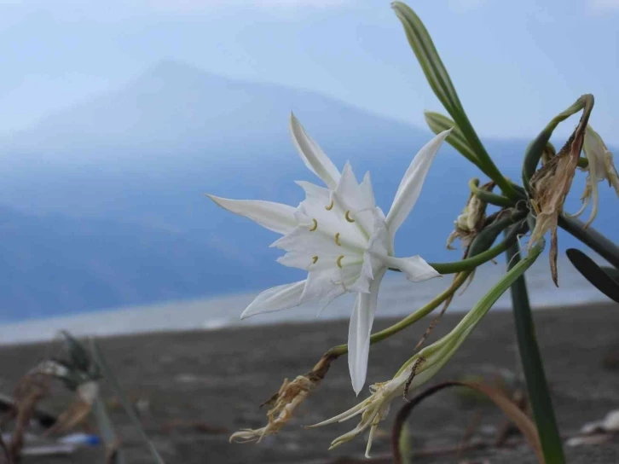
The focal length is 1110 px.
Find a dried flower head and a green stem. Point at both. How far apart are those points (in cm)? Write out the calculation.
Dried flower head: pixel (554, 194), depth ≈ 41.6 cm
Green stem: pixel (534, 368), depth ≈ 43.7 cm
Difference in the image plane ≈ 6.8 cm
Depth difference = 43.7 - 41.6 = 2.1 cm
Straight-line distance = √(difference in the image plane² + depth difference²) = √(6.8² + 2.1²) = 7.1 cm
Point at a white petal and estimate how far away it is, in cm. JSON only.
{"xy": [361, 333], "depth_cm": 38.7}
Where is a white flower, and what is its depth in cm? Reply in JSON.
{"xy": [338, 240], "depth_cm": 40.1}
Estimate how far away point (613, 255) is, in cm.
43.7
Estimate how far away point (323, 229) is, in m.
0.404
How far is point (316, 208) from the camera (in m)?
0.405
